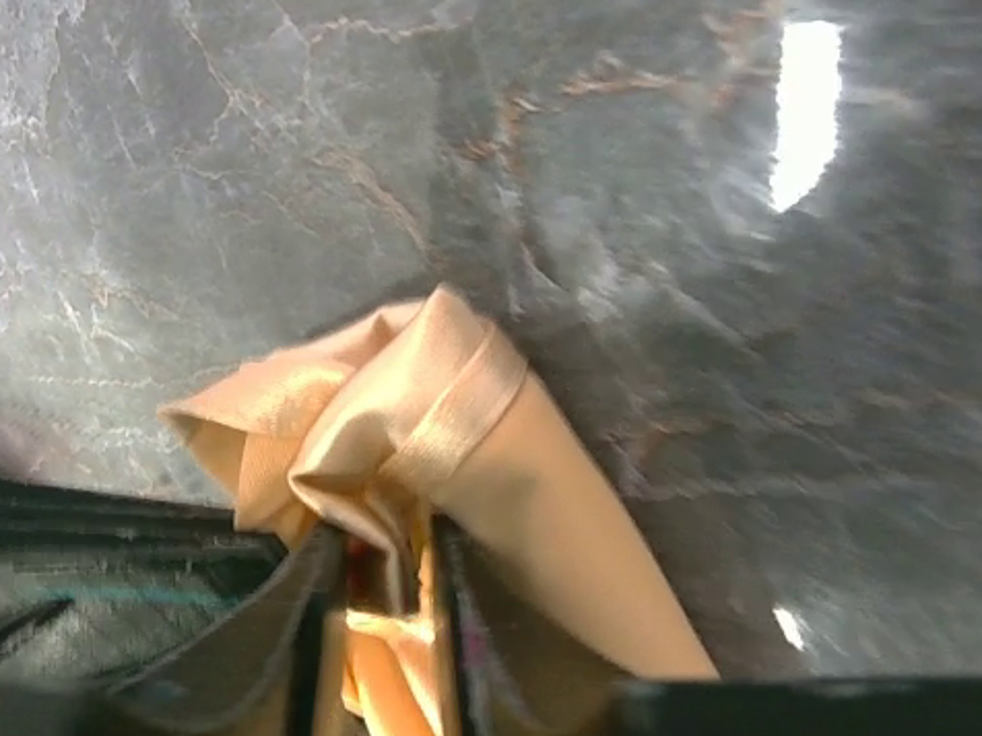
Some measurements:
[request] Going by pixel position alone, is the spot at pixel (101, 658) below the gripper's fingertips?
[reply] Yes.
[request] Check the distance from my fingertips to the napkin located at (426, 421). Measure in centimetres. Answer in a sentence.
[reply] The napkin located at (426, 421) is located 3.7 centimetres from the end effector's fingertips.
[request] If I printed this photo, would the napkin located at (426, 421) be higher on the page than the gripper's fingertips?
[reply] Yes.
